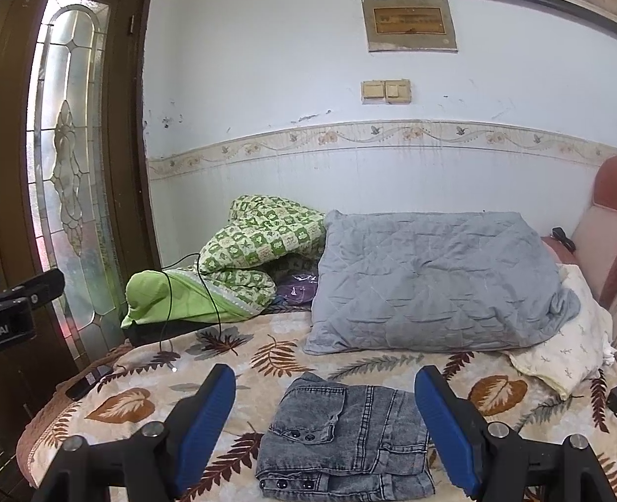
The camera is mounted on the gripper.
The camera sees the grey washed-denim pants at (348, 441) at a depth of 359 millimetres.
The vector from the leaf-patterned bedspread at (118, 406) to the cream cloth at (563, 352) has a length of 926 millimetres.
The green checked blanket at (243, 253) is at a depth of 817 millimetres.
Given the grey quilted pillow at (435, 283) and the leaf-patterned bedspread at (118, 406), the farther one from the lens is the grey quilted pillow.
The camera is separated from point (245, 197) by 1121 millimetres.
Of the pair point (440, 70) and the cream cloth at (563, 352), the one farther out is point (440, 70).
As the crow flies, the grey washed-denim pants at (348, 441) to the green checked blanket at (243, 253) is 574 millimetres.
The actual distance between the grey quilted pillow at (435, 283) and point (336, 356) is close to 280 millimetres.
